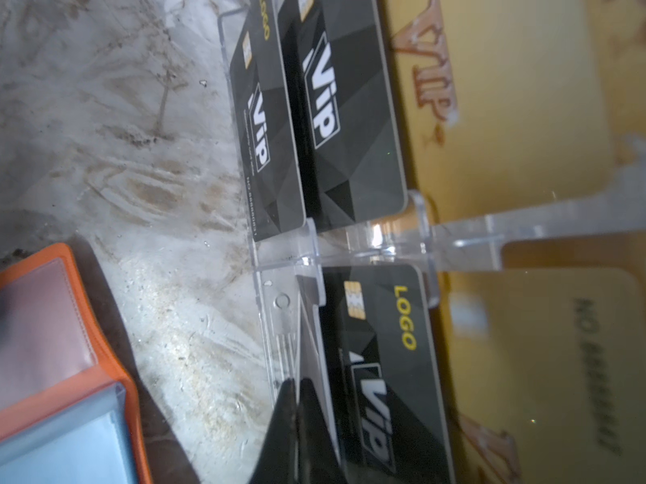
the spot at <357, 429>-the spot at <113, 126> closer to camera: The spot at <357, 429>
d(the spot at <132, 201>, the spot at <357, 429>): 14.1cm
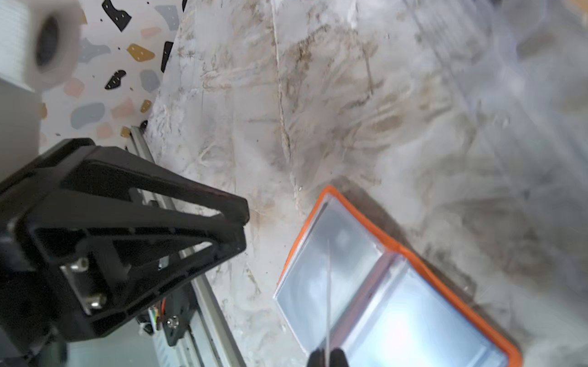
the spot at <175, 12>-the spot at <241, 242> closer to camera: The spot at <241, 242>
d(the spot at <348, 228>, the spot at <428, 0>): 14.8cm
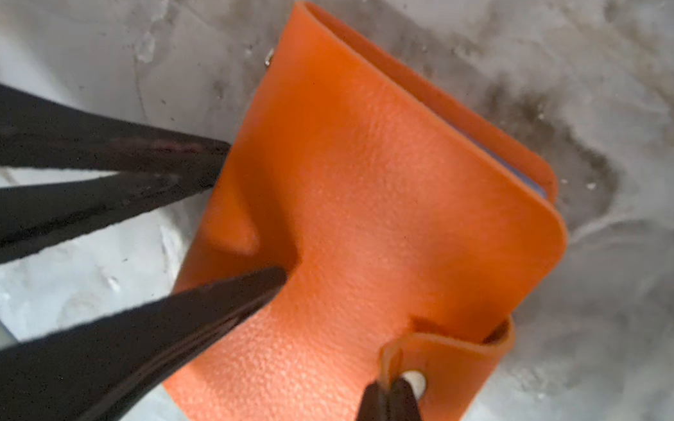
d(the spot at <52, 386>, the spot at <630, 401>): 11.1cm
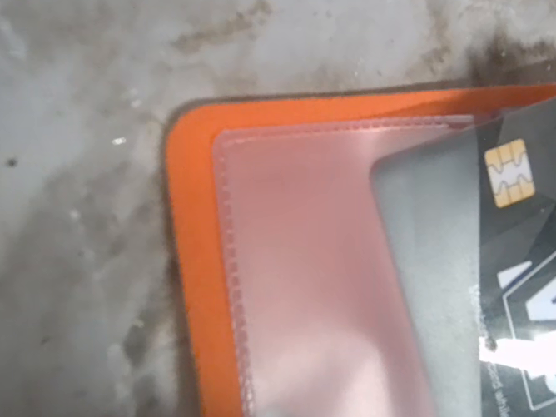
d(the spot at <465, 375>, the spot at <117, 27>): 8.7cm
